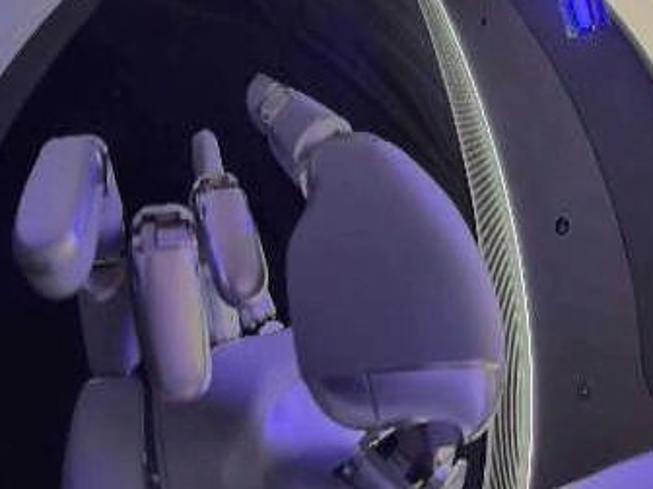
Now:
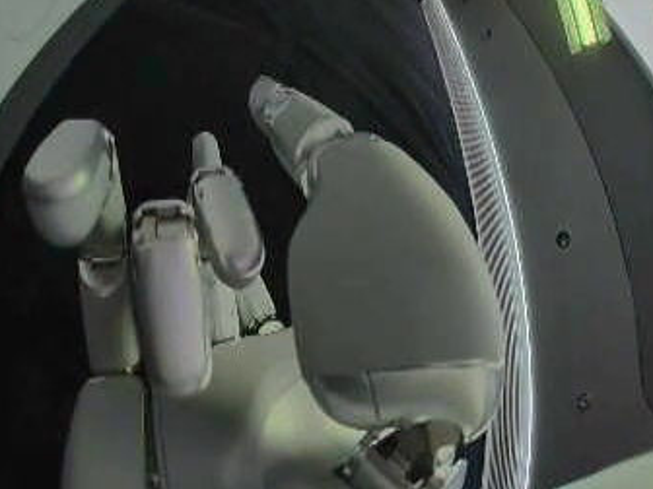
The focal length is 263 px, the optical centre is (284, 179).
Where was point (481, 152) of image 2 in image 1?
[478, 143]
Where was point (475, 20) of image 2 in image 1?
[470, 8]
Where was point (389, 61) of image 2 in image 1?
[384, 51]
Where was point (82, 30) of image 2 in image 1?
[62, 29]
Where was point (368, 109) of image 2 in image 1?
[366, 103]
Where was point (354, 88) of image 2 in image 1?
[349, 79]
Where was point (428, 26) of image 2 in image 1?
[423, 14]
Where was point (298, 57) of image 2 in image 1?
[291, 49]
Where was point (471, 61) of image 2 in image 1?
[467, 49]
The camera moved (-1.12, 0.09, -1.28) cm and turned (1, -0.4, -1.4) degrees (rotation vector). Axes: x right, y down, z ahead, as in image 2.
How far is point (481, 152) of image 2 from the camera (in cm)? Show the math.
Same point in image 1: (478, 143)
Lens distortion: too large to triangulate
Depth ~ 141.9 cm
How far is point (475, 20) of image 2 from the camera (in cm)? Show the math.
Same point in image 1: (470, 8)
Lens distortion: too large to triangulate
Depth ~ 178.8 cm
